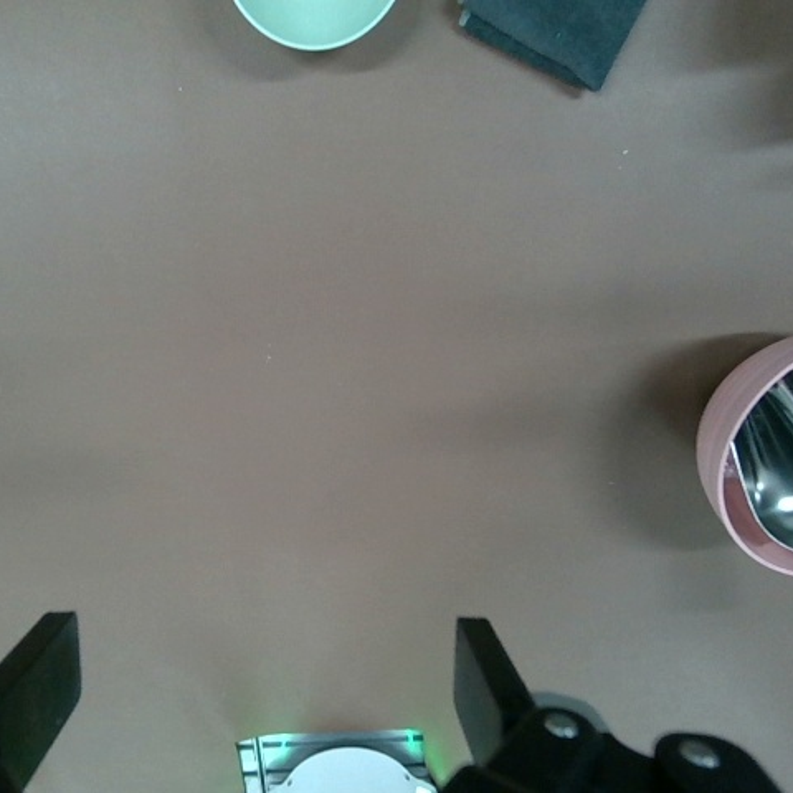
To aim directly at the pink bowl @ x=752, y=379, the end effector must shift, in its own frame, up.
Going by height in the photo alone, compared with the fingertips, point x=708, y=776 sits lower.
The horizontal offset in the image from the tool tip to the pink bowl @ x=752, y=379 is 33.2 centimeters right.
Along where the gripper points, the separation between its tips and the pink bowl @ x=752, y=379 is 30.0 centimeters.
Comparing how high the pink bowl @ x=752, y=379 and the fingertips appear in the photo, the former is higher.
